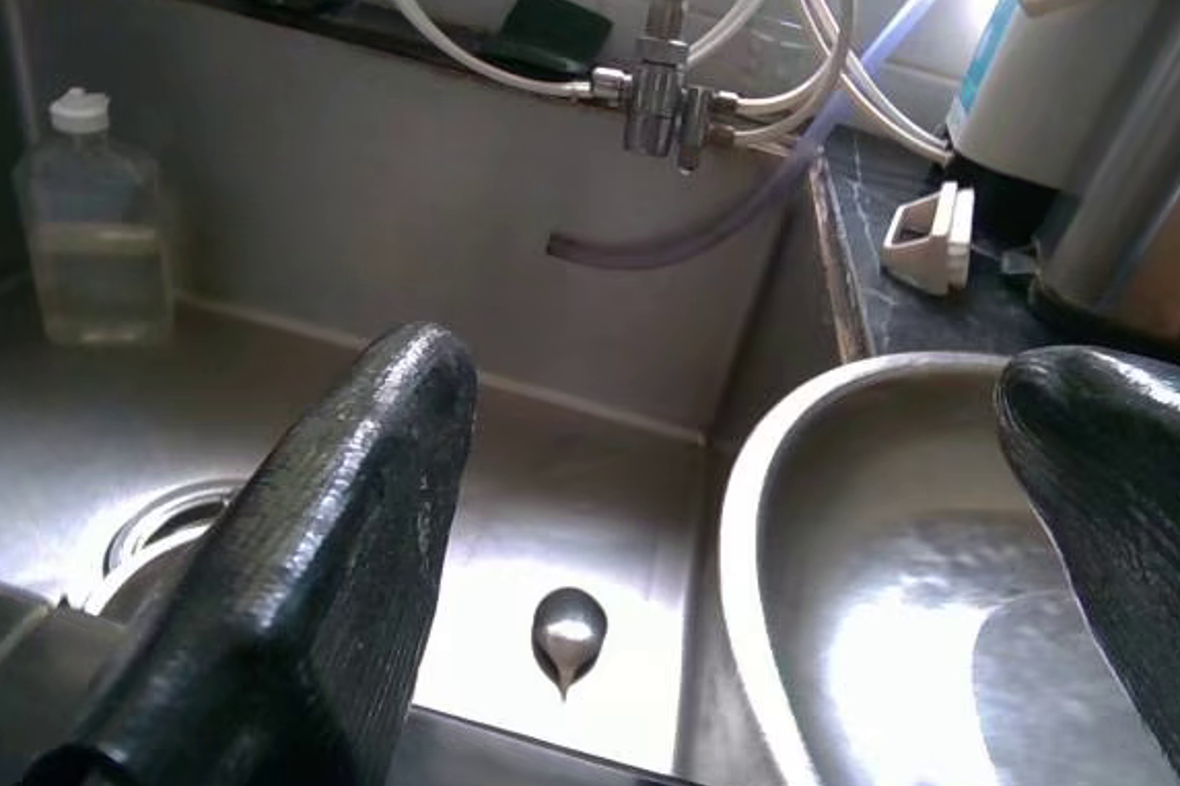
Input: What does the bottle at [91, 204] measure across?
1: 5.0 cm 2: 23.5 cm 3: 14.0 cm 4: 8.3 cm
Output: 4
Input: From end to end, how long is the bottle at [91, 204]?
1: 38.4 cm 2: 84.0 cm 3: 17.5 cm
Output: 3
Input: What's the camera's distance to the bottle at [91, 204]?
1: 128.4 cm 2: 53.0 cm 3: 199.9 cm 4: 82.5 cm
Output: 2
